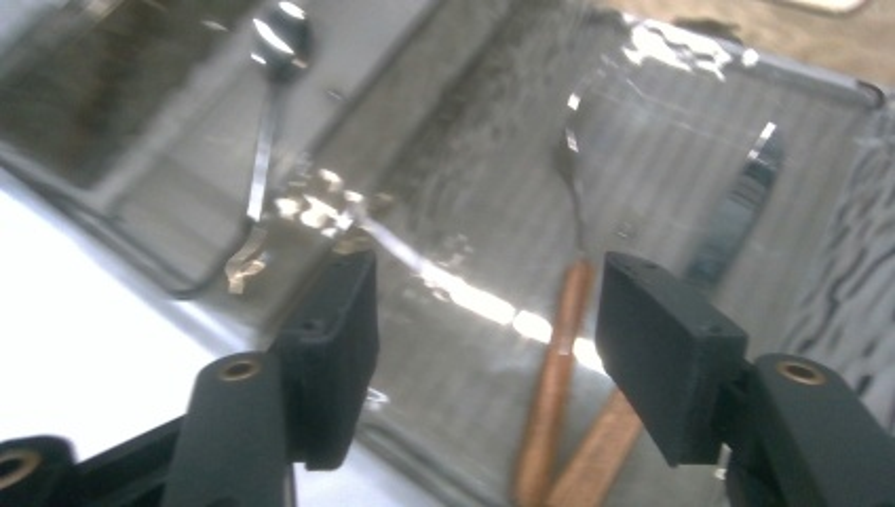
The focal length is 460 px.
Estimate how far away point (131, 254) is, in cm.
25.0
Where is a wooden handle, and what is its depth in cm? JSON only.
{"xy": [585, 480], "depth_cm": 17.5}
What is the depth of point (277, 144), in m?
0.26
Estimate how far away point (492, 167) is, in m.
0.23
